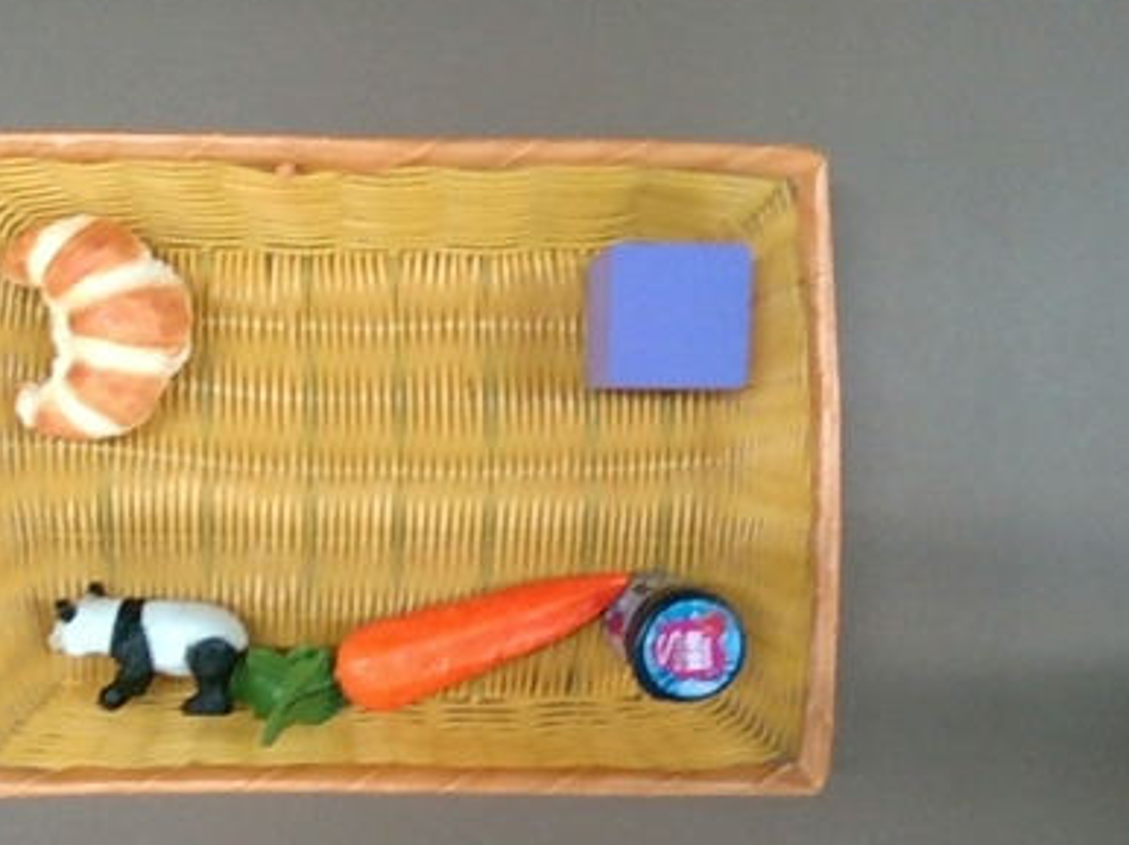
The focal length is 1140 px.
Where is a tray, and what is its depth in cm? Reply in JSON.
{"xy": [381, 437], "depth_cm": 54.5}
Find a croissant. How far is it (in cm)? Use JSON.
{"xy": [121, 305], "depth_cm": 48.6}
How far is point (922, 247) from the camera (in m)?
0.551
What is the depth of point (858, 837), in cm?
57.3
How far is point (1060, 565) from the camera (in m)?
0.566
